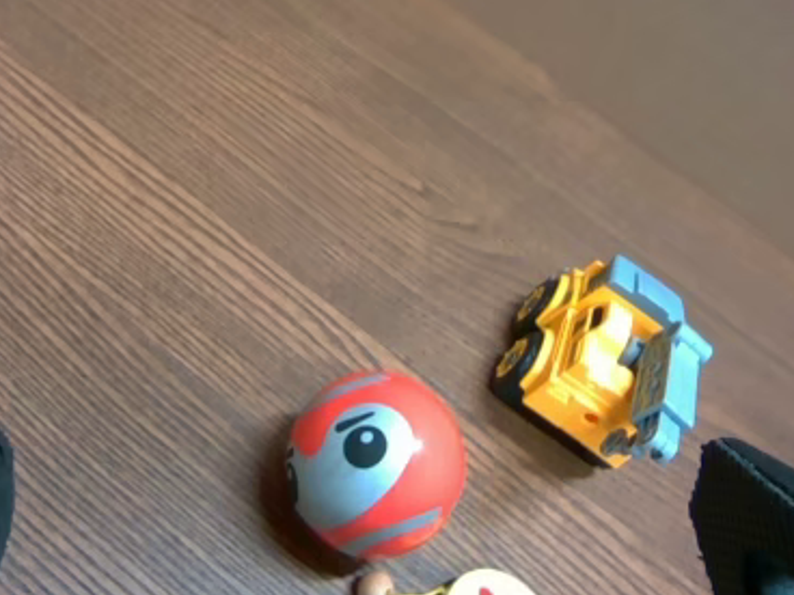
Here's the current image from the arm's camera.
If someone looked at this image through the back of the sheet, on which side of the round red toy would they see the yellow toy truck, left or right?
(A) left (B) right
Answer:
(A)
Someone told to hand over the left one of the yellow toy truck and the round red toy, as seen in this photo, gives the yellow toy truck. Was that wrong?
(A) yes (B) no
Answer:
(A)
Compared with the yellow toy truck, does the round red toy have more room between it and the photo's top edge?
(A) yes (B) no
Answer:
(A)
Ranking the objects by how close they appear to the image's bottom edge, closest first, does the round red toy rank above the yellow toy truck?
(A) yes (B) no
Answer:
(A)
